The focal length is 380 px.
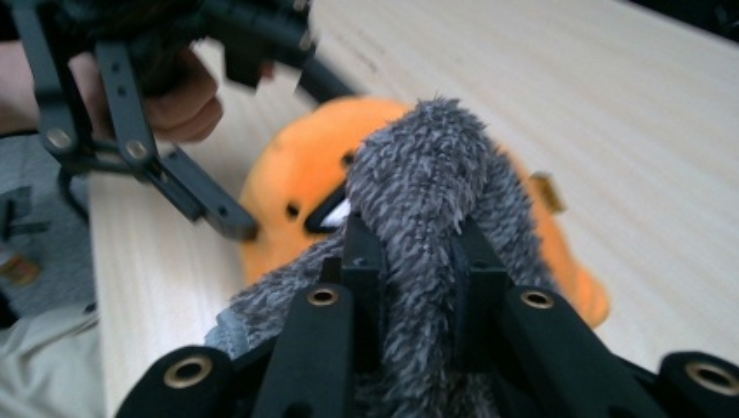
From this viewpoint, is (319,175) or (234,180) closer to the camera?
(319,175)

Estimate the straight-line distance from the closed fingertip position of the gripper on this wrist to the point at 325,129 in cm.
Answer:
5.5

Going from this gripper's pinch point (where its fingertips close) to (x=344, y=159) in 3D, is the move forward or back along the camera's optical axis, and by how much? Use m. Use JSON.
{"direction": "forward", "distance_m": 0.026}

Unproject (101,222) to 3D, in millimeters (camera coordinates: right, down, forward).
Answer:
(-182, 9, 256)

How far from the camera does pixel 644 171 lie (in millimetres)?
274

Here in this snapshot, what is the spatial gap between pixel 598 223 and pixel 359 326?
0.751 ft

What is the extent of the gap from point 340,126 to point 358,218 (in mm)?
62

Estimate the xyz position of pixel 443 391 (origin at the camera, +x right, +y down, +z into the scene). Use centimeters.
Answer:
(1.5, 3.6, 7.5)

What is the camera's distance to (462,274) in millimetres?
73

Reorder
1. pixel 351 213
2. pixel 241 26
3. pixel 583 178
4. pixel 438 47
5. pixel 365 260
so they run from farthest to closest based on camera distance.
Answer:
pixel 438 47 → pixel 583 178 → pixel 241 26 → pixel 351 213 → pixel 365 260

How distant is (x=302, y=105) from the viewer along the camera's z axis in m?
0.340

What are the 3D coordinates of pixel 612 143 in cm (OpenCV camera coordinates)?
(19.1, -5.1, 29.5)

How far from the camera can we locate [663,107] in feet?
1.063

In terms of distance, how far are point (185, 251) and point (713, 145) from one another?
0.393 m

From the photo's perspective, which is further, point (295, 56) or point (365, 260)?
point (295, 56)

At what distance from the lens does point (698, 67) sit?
364mm

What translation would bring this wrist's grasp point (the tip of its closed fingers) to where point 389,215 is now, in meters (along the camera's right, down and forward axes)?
(-0.004, -0.005, -0.027)

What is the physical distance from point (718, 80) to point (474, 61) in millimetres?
221

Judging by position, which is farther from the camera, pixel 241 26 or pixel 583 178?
pixel 583 178

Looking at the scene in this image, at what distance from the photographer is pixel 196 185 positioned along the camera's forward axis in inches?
5.20

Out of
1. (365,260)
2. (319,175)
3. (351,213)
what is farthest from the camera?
(319,175)

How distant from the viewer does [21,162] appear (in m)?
1.327

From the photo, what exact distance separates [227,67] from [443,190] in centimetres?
14.6

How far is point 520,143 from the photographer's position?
0.977ft

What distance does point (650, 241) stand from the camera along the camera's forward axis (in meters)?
0.235

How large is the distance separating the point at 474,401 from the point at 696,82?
41.7 centimetres

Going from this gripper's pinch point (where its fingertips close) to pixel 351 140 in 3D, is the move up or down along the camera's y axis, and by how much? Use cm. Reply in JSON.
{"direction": "up", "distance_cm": 3.2}
